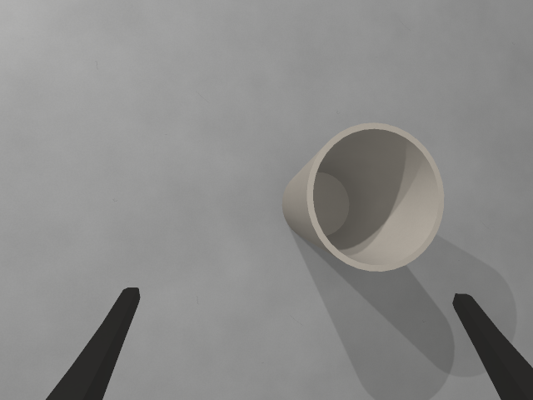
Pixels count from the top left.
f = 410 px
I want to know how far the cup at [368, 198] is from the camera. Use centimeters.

25.9 cm

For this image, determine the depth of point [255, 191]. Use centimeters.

27.2 cm

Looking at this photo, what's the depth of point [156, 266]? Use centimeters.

25.6 cm

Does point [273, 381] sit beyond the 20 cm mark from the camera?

Yes

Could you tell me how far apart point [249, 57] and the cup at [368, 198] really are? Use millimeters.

123 mm

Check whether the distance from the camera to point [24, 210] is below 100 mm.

No

